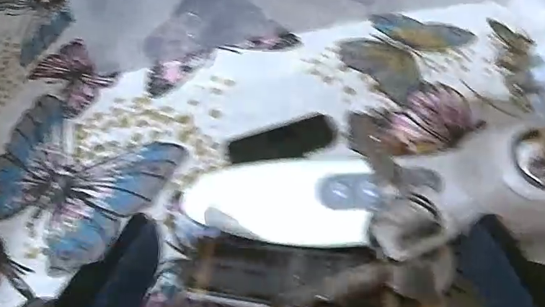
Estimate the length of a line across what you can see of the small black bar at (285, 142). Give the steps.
True size ≈ 4.7 cm
Opposite edges: (228, 160), (335, 127)
Apparent size = √((335 − 228)² + (160 − 127)²) = 112 px
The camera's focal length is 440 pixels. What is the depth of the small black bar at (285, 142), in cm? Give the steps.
Depth = focal length × true size / apparent size = 440 × 4.7 / 112 = 18.5 cm
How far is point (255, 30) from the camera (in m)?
0.223
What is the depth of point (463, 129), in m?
0.190
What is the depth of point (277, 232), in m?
0.140
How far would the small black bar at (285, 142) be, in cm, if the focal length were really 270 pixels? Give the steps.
Depth = focal length × true size / apparent size = 270 × 4.7 / 112 = 11.3 cm
